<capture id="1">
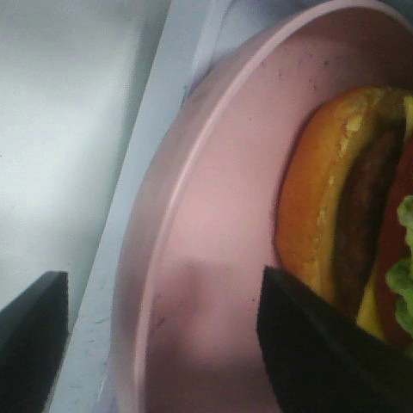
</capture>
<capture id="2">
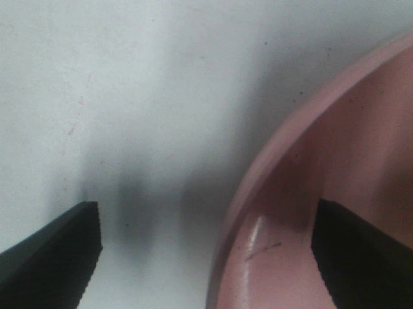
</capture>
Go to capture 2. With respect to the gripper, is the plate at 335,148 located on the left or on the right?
Hmm, right.
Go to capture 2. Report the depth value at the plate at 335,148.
It's 11.5 cm away.
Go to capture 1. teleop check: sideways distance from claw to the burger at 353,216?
8.5 cm right, roughly.
